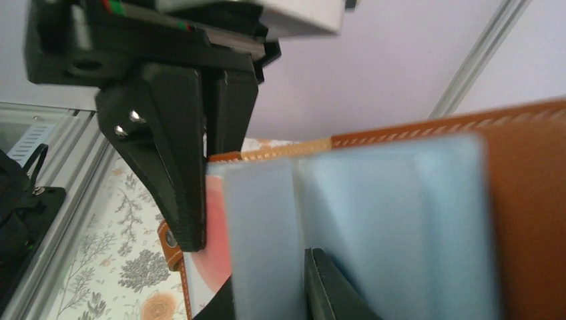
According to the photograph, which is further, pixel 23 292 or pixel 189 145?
pixel 23 292

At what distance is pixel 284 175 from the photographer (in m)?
0.086

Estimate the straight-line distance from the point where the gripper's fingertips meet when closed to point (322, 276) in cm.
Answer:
2.5

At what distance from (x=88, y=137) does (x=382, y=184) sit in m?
0.612

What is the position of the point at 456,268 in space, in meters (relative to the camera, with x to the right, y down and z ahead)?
(0.041, 0.026, 0.068)

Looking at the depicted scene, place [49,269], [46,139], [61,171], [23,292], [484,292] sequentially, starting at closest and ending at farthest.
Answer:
[484,292] < [23,292] < [49,269] < [61,171] < [46,139]

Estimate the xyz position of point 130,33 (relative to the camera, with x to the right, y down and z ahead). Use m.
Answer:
(-0.052, -0.044, 0.095)

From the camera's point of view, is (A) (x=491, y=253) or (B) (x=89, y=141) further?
(B) (x=89, y=141)

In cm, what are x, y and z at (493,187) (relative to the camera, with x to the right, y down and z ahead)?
(5.1, 0.6, 6.9)

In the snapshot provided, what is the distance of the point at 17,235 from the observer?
13.82 inches

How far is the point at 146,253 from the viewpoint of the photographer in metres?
0.405

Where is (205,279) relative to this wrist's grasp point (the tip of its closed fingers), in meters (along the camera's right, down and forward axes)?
(-0.038, 0.019, 0.035)

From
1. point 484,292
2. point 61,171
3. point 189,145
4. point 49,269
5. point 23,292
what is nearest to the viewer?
point 484,292

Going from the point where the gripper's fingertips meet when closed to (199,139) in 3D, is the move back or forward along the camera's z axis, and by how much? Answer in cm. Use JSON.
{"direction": "forward", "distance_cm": 2.0}

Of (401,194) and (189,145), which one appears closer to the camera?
(401,194)

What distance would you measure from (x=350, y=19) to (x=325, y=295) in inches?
21.42

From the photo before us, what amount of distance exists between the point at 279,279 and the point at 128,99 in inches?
3.54

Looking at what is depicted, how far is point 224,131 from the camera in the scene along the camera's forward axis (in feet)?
0.408

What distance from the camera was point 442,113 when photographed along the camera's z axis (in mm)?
667

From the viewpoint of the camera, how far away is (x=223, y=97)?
0.121 meters

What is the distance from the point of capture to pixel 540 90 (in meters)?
0.478

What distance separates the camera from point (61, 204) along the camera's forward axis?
43.2 centimetres

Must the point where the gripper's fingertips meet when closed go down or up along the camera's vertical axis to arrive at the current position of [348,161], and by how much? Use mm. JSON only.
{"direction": "up", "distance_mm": 34}

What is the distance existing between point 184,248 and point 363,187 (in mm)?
88

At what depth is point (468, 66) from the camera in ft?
1.944

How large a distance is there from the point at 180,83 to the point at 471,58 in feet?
2.182

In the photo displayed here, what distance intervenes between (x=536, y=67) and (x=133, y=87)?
2.076 feet
